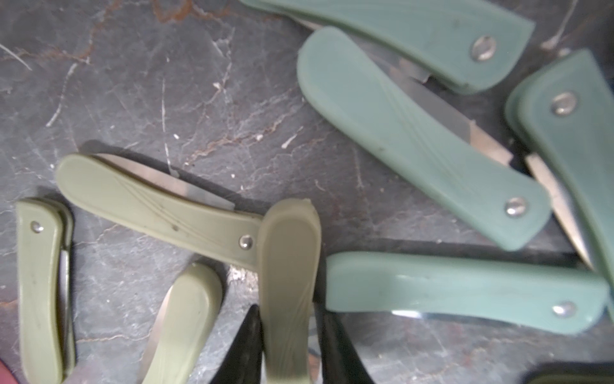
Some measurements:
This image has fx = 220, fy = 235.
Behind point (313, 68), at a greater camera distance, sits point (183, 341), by 24 mm.
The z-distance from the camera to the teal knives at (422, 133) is 72 mm.
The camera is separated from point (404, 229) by 85 mm.
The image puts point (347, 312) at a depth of 94 mm.
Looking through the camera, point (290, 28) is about 78 mm away.
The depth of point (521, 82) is 71 mm.
